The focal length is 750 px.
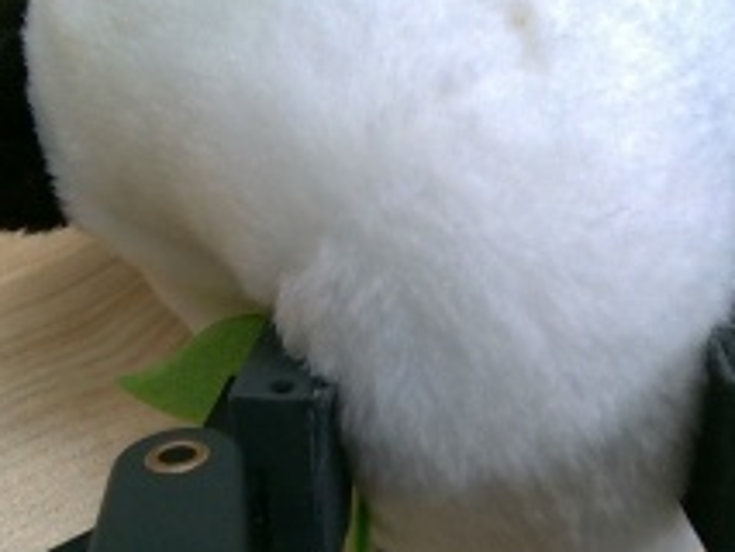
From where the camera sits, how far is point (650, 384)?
7.6cm

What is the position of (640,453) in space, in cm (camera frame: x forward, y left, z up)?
(7.8, -3.0, -1.9)

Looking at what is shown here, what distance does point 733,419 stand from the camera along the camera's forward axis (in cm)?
7.3

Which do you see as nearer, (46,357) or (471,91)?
(471,91)

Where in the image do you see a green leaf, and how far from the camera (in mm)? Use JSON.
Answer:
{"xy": [188, 374], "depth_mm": 111}

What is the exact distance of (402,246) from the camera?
0.251ft

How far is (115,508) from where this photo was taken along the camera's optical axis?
6.5cm

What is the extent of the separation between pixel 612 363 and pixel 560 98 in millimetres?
27

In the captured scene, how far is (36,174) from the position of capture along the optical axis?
108mm

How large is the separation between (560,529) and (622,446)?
0.01 m

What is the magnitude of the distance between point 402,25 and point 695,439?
5.5cm

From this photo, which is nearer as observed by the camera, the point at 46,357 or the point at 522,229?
the point at 522,229

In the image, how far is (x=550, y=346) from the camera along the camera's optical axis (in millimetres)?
74

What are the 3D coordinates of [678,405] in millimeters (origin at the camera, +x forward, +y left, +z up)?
(79, -34, -14)

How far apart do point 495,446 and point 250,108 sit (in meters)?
0.04

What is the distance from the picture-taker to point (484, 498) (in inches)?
3.10

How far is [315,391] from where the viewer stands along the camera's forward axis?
7.8 cm
